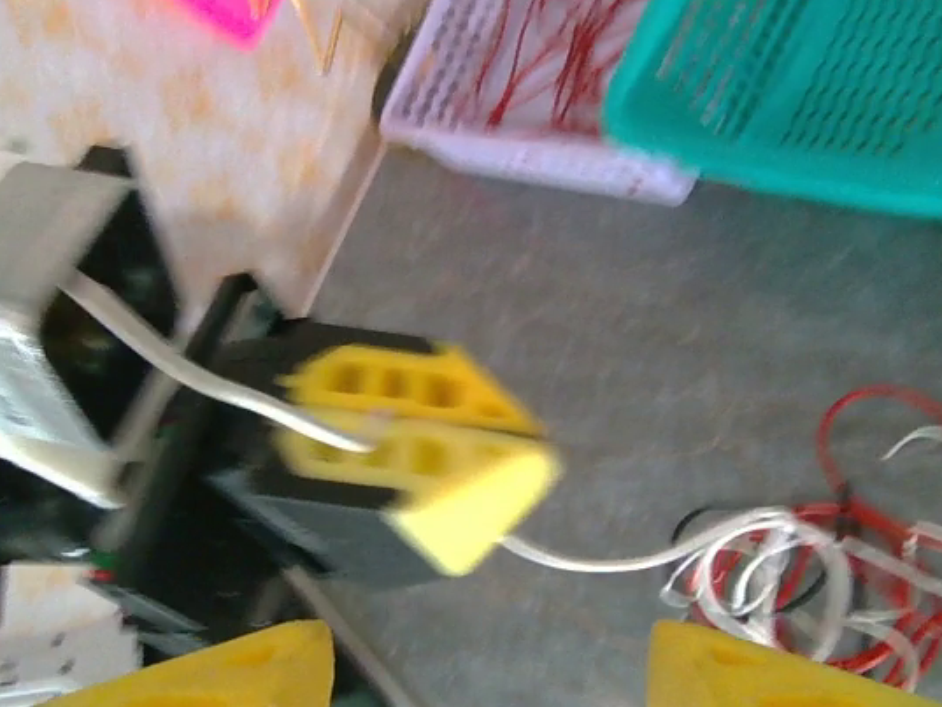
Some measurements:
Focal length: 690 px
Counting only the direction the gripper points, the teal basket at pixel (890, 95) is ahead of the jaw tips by 34 cm.
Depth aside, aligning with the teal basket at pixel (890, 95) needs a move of 22 cm right and 6 cm up.
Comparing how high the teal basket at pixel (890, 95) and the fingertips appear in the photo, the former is higher.
